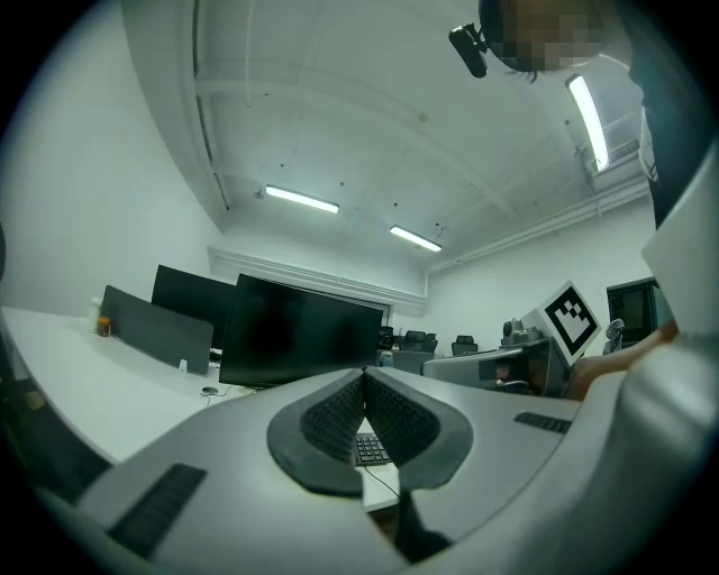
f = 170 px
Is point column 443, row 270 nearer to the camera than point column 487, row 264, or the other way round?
Point column 487, row 264
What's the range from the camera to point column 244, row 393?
1.8 ft
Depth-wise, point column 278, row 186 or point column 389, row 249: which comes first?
Point column 278, row 186
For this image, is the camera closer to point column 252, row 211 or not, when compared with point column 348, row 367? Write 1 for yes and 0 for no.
0
